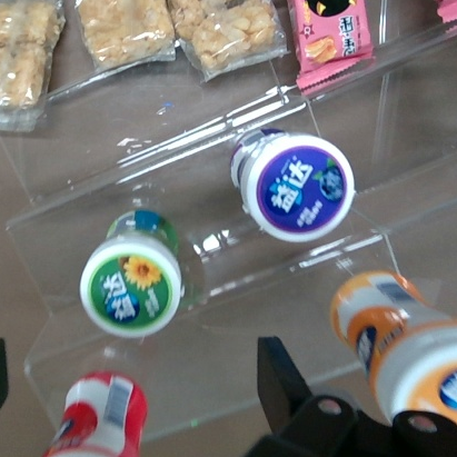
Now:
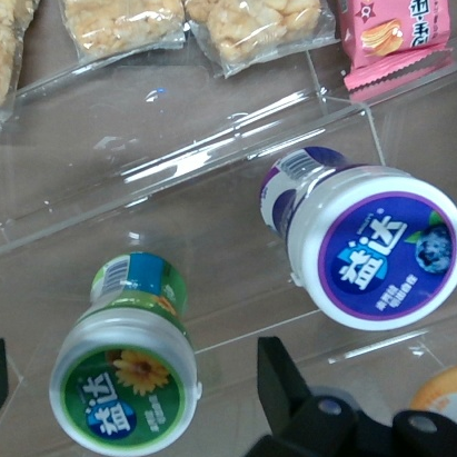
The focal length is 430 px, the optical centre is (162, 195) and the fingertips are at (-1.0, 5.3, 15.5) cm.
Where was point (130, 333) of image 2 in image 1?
[134, 246]
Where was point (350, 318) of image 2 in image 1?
[280, 232]
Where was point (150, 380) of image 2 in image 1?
[148, 278]
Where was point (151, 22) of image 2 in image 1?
[150, 40]
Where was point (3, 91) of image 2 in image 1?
[37, 94]
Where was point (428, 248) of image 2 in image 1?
[328, 183]
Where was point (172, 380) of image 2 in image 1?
[163, 278]
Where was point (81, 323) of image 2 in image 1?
[101, 245]
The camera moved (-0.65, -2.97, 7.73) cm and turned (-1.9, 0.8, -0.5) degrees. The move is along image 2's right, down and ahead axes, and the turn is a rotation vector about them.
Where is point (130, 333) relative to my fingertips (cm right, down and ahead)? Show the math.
Same point in image 1: (134, 246)
Lens distortion: small
With the camera's turn undone = (134, 246) rotated by (1.9, -0.8, 0.5) degrees = (128, 231)
Parallax in y = 231 - 333 = -102 px
Pixels from centre = 231 - 195 = 36 px
Depth = (focal length · move down - pixels from centre · move ahead) / parallax = (430 · (-2.97) - 36 · 7.73) / (-102) = (-1277.1 - 278.28) / (-102) = -1555.38 / (-102) = 15.2 cm
Right of the camera = (x - centre x) · depth / focal length = (130 - 162) · 15.2 / 430 = -1.1 cm
Down from the camera = (y - centre y) · depth / focal length = (333 - 195) · 15.2 / 430 = 4.9 cm
Offset = (right, down, depth) - fingertips = (-1.1, 4.9, 15.2) - (-1.0, 5.3, 15.5) = (-0.1, -0.4, -0.3) cm
If I closed now, would that point be between the fingertips? yes
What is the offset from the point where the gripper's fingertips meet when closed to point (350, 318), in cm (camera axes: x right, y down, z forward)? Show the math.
Same point in image 1: (280, 232)
Lens distortion: small
With the camera's turn undone = (280, 232) rotated by (1.9, -0.8, 0.5) degrees = (273, 219)
Parallax in y = 219 - 318 = -99 px
Pixels from centre = 219 - 195 = 24 px
Depth = (focal length · move down - pixels from centre · move ahead) / parallax = (430 · (-2.97) - 24 · 7.73) / (-99) = (-1277.1 - 185.52) / (-99) = -1462.62 / (-99) = 14.8 cm
Right of the camera = (x - centre x) · depth / focal length = (350 - 162) · 14.8 / 430 = 6.5 cm
Down from the camera = (y - centre y) · depth / focal length = (318 - 195) · 14.8 / 430 = 4.2 cm
Offset = (right, down, depth) - fingertips = (6.5, 4.2, 14.8) - (-1.0, 5.3, 15.5) = (7.5, -1.1, -0.7) cm
If I closed now, would that point be between the fingertips? no
